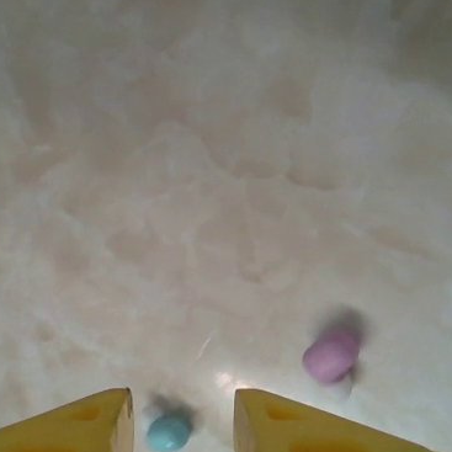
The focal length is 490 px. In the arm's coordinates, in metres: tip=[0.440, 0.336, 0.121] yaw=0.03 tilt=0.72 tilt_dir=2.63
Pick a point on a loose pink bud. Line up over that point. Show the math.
Loose pink bud: pixel (333, 354)
Going straight down, the gripper lands at: (353, 302)
Offset right in the image ≈ -0.004 m
Offset up in the image ≈ -0.018 m
Image right, in the arm's axes = (cos(yaw), sin(yaw)) = (cos(0.03), sin(0.03)) = (1.000, 0.030)
Image up, in the arm's axes = (-sin(yaw), cos(yaw)) = (-0.030, 1.000)
Move = offset right · image right + offset up · image up = -0.004 · (1.000, 0.030) + (-0.018) · (-0.030, 1.000) = (-0.003, -0.018) m
Target = tip + move = (0.440, 0.336) + (-0.003, -0.018) = (0.437, 0.318) m
Distance to move = √((-0.003)² + (-0.018)²) = 0.018 m
Lined up already (within 0.02 m)? 0.018 < 0.02, so yes
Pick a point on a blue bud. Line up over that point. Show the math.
Blue bud: pixel (168, 430)
Going straight down, the gripper lands at: (353, 302)
Offset right in the image ≈ -0.079 m
Offset up in the image ≈ -0.071 m
Image right, in the arm's axes = (cos(yaw), sin(yaw)) = (cos(0.03), sin(0.03)) = (1.000, 0.030)
Image up, in the arm's axes = (-sin(yaw), cos(yaw)) = (-0.030, 1.000)
Move = offset right · image right + offset up · image up = -0.079 · (1.000, 0.030) + (-0.071) · (-0.030, 1.000) = (-0.077, -0.073) m
Target = tip + move = (0.440, 0.336) + (-0.077, -0.073) = (0.363, 0.263) m
Distance to move = √((-0.077)² + (-0.073)²) = 0.106 m
Lined up already (within 0.02 m)? 0.106 ≥ 0.02, so no
